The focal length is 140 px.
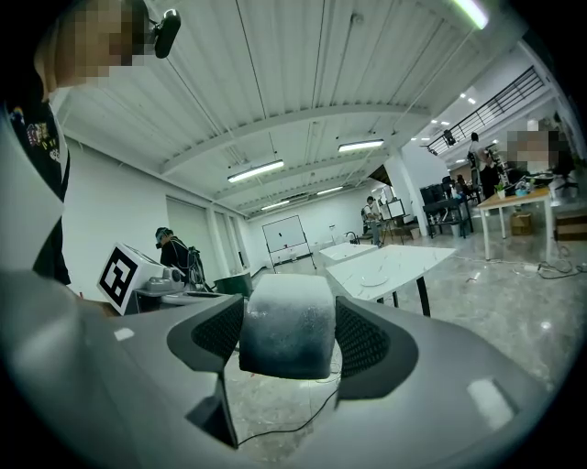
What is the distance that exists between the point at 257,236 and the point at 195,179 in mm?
3164

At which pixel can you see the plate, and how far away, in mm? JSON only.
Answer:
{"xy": [372, 282], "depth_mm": 651}

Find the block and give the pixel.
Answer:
(286, 315)

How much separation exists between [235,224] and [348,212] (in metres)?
4.410

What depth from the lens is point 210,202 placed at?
3.751m

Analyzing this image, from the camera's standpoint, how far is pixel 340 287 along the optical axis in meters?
0.793

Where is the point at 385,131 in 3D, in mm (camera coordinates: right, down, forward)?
(2341, -2485, 2629)

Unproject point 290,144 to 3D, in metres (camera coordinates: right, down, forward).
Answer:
(-0.033, -1.772, 2.570)

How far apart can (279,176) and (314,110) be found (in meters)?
2.098

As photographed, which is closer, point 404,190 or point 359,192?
point 404,190

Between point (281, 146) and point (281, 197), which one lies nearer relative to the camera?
point (281, 146)

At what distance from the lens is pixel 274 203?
511.0 cm

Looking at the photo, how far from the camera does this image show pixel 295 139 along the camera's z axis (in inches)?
97.48

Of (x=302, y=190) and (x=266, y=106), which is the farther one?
(x=302, y=190)

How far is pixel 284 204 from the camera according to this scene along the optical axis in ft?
17.336

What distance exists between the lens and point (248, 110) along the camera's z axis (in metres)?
1.506

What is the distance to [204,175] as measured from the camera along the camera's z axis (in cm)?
262.8

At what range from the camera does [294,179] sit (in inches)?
170.45

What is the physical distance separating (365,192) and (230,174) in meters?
5.030
